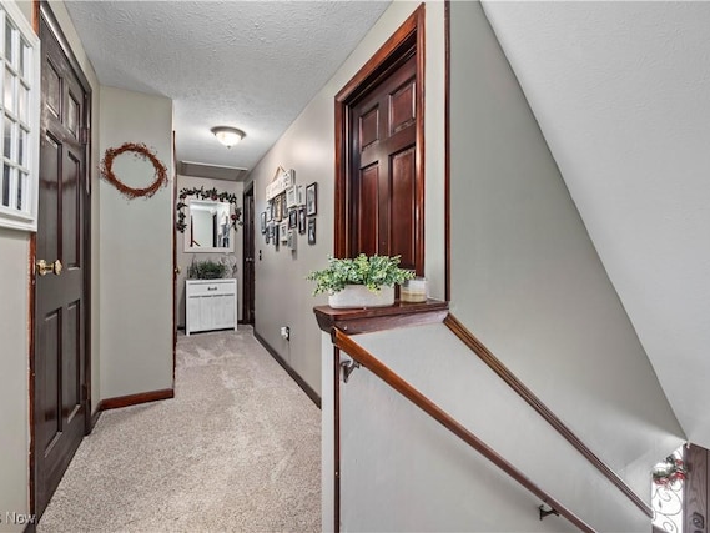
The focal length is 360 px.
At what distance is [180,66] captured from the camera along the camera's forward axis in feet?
8.04

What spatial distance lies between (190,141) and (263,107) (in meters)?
1.39

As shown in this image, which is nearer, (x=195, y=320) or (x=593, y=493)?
(x=593, y=493)

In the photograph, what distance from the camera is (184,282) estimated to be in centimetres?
544

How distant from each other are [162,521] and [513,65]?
2.68 m

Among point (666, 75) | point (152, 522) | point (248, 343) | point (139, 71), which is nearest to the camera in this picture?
point (666, 75)

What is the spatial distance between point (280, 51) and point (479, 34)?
1247mm

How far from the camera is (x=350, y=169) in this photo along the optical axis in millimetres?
2397

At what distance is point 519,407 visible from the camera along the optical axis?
1.73 m

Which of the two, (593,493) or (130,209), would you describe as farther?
(130,209)

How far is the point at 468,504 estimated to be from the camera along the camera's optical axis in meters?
1.48

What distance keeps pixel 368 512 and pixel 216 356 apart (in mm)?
3274

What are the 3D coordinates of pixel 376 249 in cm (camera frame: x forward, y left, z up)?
(218, -13, 11)

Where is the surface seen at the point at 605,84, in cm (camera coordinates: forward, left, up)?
(149, -107, 78)

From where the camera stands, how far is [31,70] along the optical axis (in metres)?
1.46

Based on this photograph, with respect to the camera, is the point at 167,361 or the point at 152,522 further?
the point at 167,361

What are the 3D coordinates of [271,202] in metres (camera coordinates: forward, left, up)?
(4.04, 0.93, 0.71)

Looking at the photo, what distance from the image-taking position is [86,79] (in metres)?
2.37

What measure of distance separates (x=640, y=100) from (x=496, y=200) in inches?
26.6

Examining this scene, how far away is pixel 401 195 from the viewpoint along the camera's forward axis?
6.30ft

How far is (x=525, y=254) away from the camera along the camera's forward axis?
180 cm

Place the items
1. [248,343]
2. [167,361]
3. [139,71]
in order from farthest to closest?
1. [248,343]
2. [167,361]
3. [139,71]

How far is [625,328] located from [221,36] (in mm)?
3088
